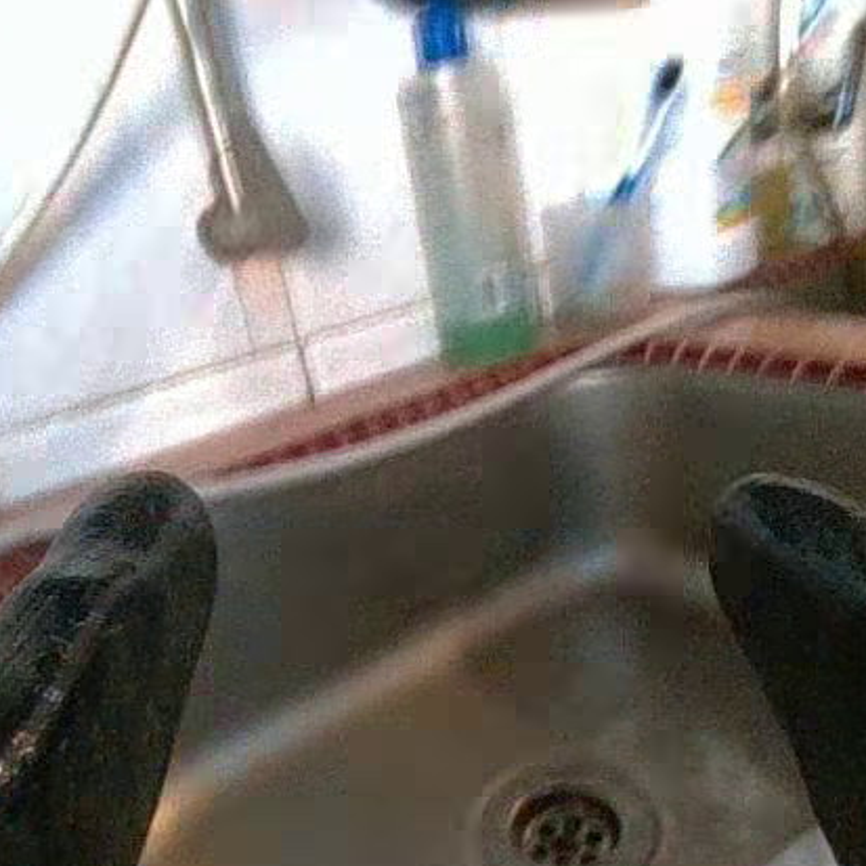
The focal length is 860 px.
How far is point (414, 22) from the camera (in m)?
0.510
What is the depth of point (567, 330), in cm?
55.4
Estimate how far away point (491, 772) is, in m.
0.419
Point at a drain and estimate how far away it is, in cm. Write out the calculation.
Position in the image: (567, 829)
Endpoints: (483, 840), (656, 820)
Apparent size = √((656 − 483)² + (840 − 820)²) = 174 px
Real size ≈ 7.9 cm
Distance from the camera = focal length × real size ÷ apparent size = 860 × 7.9 ÷ 174 = 39.0 cm
